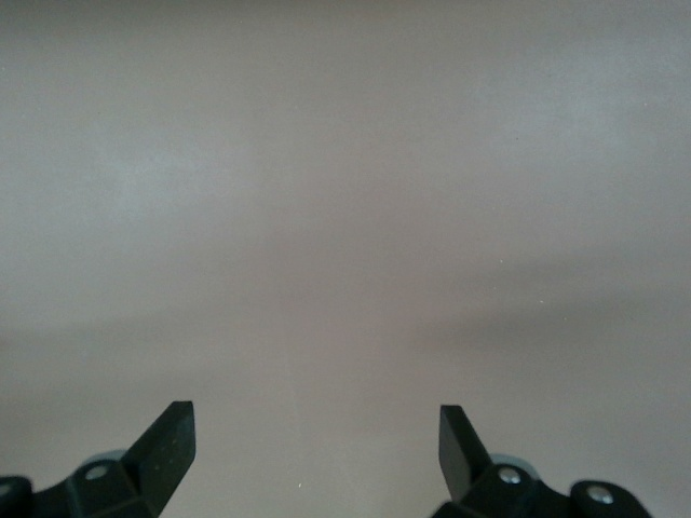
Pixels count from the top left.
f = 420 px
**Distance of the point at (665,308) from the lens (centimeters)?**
56.1 cm

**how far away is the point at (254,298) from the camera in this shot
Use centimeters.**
56.3 cm

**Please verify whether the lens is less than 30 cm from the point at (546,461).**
nope

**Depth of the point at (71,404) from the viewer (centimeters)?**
58.4 cm

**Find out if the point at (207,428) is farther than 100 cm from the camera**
nope

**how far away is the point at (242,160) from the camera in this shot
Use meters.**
0.538 m

